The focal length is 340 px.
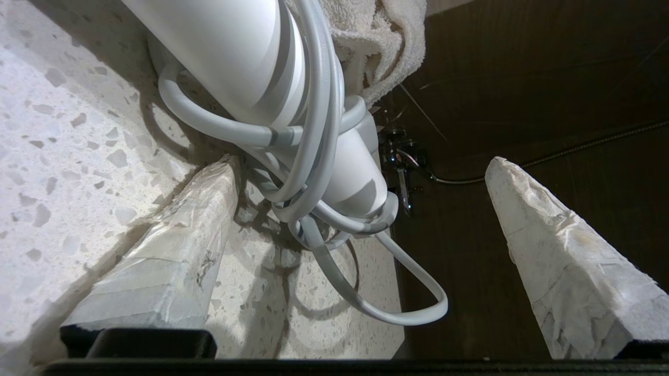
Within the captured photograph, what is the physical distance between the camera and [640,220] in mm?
756

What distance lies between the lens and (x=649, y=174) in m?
0.741

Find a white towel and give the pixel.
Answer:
[382, 42]

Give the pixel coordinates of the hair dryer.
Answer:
(251, 62)

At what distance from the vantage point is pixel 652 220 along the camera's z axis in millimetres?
752

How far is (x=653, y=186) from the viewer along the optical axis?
744 millimetres
